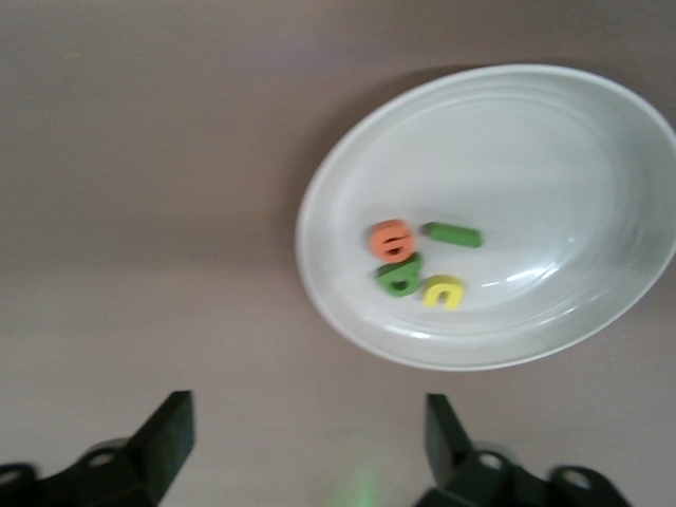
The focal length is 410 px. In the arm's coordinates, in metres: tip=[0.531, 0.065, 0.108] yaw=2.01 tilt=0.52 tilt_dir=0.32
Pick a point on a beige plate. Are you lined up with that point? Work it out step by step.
Beige plate: pixel (549, 160)
Where the gripper would land: (331, 256)
Error right in the picture ≈ 0.113 m
Error up in the picture ≈ 0.060 m
Picture right, in the arm's axes = (cos(yaw), sin(yaw)) = (cos(2.01), sin(2.01)) = (-0.425, 0.905)
Picture up, in the arm's axes = (-sin(yaw), cos(yaw)) = (-0.905, -0.425)
Move = error right × picture right + error up × picture up = 0.113 × (-0.425, 0.905) + 0.060 × (-0.905, -0.425) = (-0.102, 0.077) m
New position = tip + move = (0.531, 0.065) + (-0.102, 0.077) = (0.429, 0.142) m
Distance to move = √((-0.102)² + 0.077²) = 0.128 m
Lined up (within 0.02 m)? 0.128 ≥ 0.02, so no
